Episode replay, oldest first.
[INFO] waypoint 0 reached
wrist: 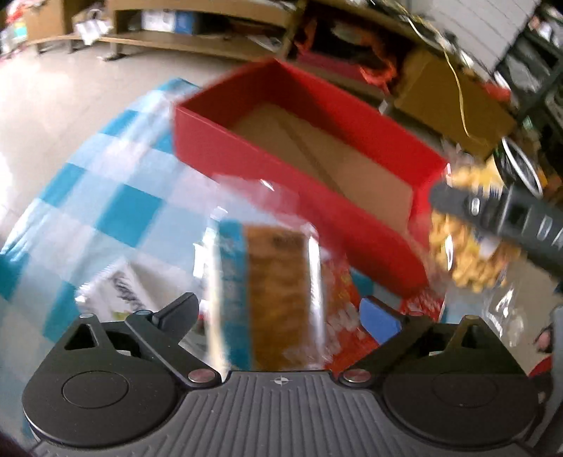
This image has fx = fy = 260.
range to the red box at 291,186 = 0.205 metres
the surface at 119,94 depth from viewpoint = 0.657 metres
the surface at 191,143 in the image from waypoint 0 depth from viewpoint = 0.226 metres
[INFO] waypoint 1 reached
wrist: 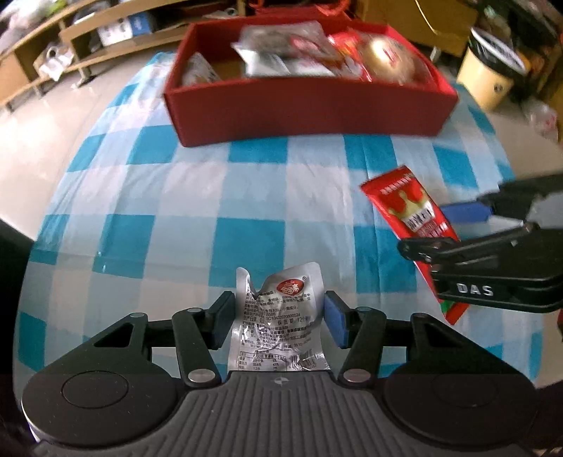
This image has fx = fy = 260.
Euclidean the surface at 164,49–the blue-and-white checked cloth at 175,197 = 1.007 metres
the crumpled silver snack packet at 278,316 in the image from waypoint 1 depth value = 0.143 metres
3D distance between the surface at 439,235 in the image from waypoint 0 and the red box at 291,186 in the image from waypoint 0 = 0.116 metres
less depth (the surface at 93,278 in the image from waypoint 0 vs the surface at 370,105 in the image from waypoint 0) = The surface at 93,278 in the image from waypoint 0
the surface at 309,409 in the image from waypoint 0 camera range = 0.049 metres
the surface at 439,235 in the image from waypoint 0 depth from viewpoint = 0.136 metres
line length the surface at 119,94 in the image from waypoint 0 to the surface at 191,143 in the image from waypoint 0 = 0.738 metres
